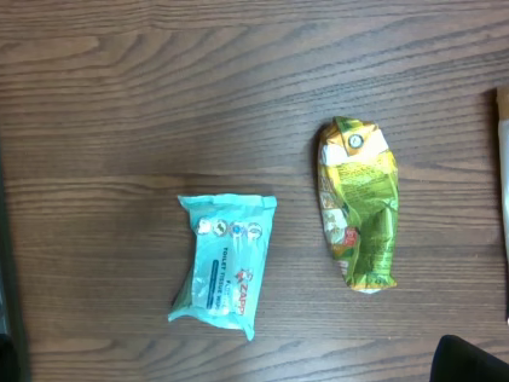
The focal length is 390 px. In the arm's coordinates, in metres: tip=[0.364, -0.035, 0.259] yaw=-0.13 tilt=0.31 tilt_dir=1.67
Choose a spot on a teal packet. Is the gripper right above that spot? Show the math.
Teal packet: pixel (231, 218)
Going straight down, the gripper lands at: (237, 214)
Error right in the image ≈ -0.005 m
Error up in the image ≈ -0.004 m
Image right, in the arm's axes = (cos(yaw), sin(yaw)) = (cos(-0.13), sin(-0.13)) = (0.992, -0.130)
Image up, in the arm's axes = (-sin(yaw), cos(yaw)) = (0.130, 0.992)
Move = error right × image right + error up × image up = -0.005 × (0.992, -0.130) + (-0.004) × (0.130, 0.992) = (-0.005, -0.003) m
Target = tip + move = (0.364, -0.035) + (-0.005, -0.003) = (0.359, -0.038) m
Length of the move = √((-0.005)² + (-0.003)²) = 0.006 m
Lined up (within 0.02 m)? 0.006 < 0.02, so yes
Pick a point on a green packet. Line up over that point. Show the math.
Green packet: pixel (357, 163)
Going straight down, the gripper lands at: (237, 214)
Error right in the image ≈ 0.090 m
Error up in the image ≈ 0.045 m
Image right, in the arm's axes = (cos(yaw), sin(yaw)) = (cos(-0.13), sin(-0.13)) = (0.992, -0.130)
Image up, in the arm's axes = (-sin(yaw), cos(yaw)) = (0.130, 0.992)
Move = error right × image right + error up × image up = 0.090 × (0.992, -0.130) + 0.045 × (0.130, 0.992) = (0.095, 0.033) m
Target = tip + move = (0.364, -0.035) + (0.095, 0.033) = (0.459, -0.002) m
Length of the move = √(0.095² + 0.033²) = 0.101 m
Lined up before the move (within 0.02 m)? 0.101 ≥ 0.02, so no
